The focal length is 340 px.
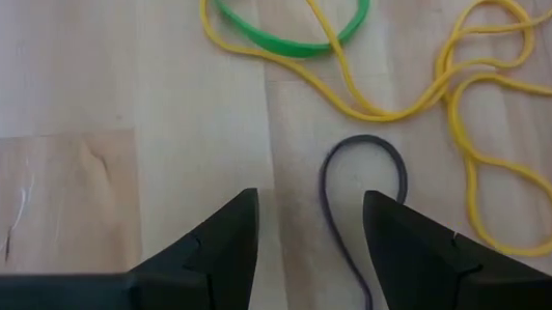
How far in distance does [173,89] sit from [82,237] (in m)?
0.054

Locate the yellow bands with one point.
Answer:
(454, 122)

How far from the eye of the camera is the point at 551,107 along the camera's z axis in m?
0.126

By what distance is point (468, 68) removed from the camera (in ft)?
0.408

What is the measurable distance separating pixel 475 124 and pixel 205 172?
0.099 meters

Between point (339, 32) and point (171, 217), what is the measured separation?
0.086 m

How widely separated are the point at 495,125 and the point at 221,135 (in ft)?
0.330

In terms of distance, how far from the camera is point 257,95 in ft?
0.375

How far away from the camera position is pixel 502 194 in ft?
0.395

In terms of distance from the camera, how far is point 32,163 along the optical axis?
0.104 meters

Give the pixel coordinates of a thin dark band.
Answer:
(363, 190)

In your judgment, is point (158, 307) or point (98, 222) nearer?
point (158, 307)

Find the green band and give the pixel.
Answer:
(290, 8)

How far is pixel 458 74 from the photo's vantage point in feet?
0.404

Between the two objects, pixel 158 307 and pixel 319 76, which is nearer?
pixel 158 307

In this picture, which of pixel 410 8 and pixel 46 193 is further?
pixel 410 8

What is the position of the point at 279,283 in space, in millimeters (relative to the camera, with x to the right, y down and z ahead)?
(1, 41, 109)

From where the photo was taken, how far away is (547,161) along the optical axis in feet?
0.406

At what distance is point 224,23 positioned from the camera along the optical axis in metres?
0.116

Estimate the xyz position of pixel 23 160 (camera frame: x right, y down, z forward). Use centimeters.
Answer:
(-7.8, 0.2, 10.4)
